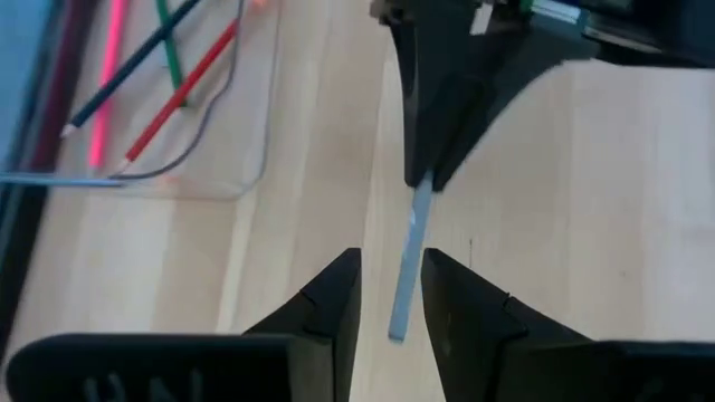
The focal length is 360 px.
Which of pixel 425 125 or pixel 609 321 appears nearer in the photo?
pixel 425 125

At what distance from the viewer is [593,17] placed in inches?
4.61

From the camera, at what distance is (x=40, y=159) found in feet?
0.875

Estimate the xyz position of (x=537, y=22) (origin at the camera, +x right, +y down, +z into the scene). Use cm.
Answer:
(5.7, -5.8, 11.5)

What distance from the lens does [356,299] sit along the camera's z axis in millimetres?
89

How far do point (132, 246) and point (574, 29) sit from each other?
28.9cm

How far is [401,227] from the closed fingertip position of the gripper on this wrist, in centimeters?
14.5

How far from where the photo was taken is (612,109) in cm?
26.0

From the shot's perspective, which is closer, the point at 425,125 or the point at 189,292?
the point at 425,125

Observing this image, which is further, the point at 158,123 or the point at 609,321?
the point at 158,123

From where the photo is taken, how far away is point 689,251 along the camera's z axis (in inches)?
9.47

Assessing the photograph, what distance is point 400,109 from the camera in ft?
0.881

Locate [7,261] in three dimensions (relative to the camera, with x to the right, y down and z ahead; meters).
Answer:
(-0.248, 0.040, 0.251)

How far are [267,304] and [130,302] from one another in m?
0.099

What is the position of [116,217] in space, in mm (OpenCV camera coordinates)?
(-180, 9, 264)

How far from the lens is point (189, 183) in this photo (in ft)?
0.873

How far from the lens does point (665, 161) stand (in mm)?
252

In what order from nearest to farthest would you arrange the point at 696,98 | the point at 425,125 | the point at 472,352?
1. the point at 472,352
2. the point at 425,125
3. the point at 696,98

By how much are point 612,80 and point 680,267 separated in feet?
0.454

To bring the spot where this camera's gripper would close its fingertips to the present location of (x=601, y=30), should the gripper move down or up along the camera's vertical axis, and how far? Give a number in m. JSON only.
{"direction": "up", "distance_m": 0.076}

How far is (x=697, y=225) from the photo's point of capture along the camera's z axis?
243 millimetres

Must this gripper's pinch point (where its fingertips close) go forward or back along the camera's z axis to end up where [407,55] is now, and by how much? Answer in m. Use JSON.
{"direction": "forward", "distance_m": 0.037}

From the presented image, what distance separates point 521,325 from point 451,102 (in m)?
0.099

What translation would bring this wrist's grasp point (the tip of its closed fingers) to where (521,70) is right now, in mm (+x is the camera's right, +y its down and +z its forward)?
(49, -68, 22)

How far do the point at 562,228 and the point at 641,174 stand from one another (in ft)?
0.227

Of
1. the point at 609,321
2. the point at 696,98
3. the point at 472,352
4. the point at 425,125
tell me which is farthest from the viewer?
the point at 696,98

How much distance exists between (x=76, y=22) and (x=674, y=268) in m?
0.477
